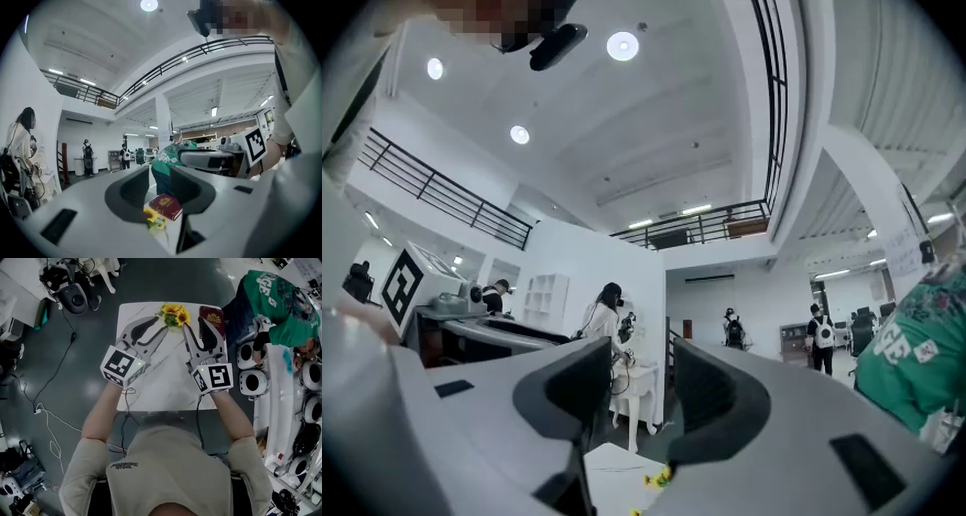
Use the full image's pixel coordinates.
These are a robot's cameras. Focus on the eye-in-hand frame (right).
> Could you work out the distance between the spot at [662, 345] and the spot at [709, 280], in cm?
241 cm
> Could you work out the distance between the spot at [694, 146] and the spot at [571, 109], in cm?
328 cm
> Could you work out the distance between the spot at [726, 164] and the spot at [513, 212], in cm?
655 cm
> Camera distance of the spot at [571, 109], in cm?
287 cm
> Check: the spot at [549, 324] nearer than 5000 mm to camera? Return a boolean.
True
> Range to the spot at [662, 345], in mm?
1634 mm
